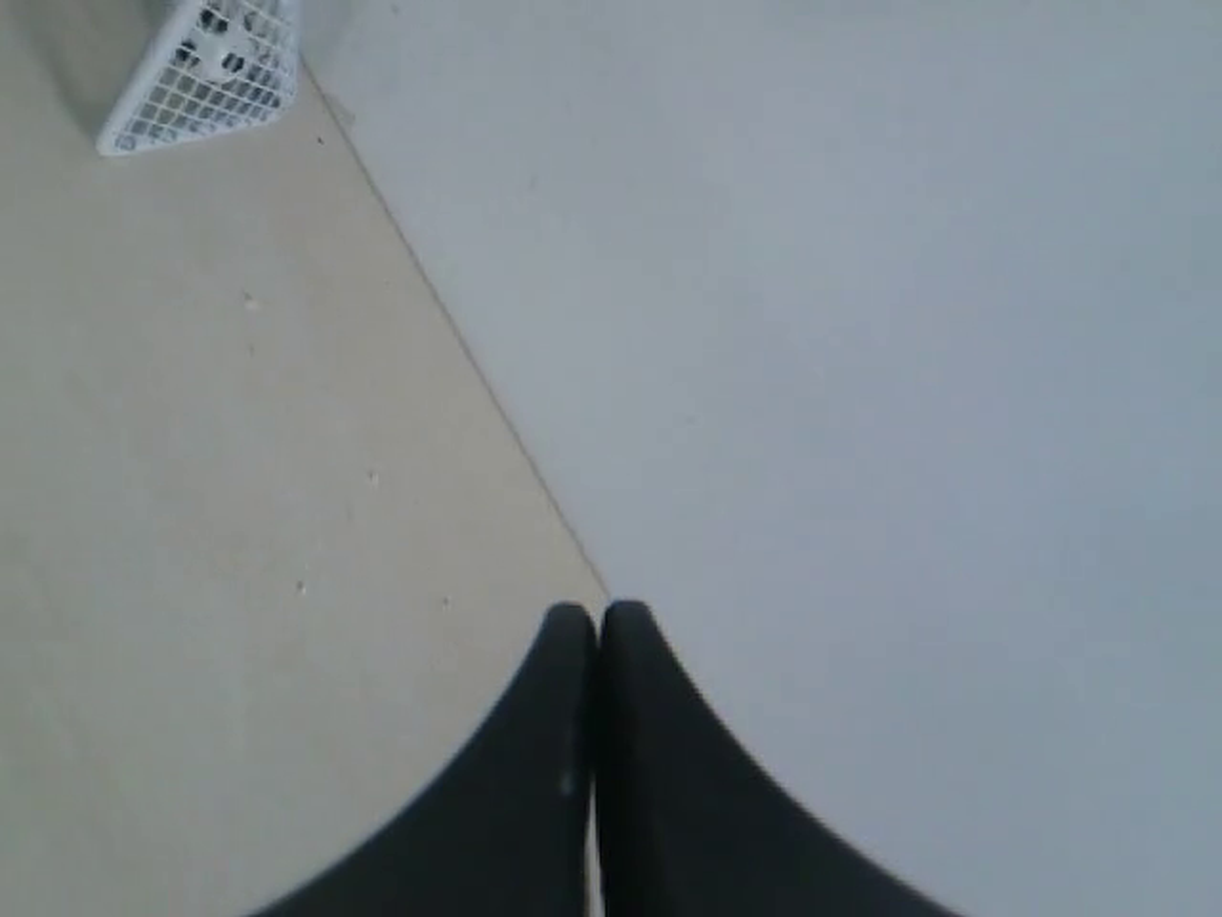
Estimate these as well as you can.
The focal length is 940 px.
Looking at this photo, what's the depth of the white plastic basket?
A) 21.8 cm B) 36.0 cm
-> B) 36.0 cm
